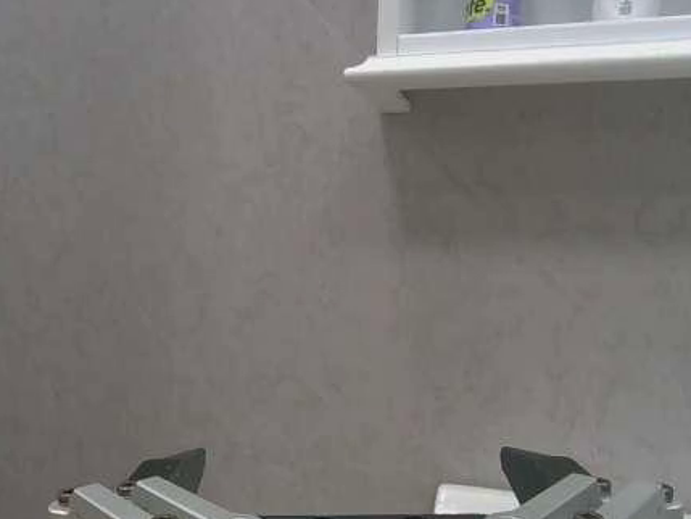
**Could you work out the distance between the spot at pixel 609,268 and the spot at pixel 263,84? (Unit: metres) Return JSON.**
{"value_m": 0.387}

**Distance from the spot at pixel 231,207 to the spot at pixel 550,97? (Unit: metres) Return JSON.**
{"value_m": 0.334}

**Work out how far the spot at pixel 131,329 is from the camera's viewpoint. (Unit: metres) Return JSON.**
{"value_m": 0.723}

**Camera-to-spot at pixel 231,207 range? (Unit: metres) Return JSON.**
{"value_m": 0.684}

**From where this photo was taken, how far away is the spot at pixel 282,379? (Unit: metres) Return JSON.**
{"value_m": 0.672}

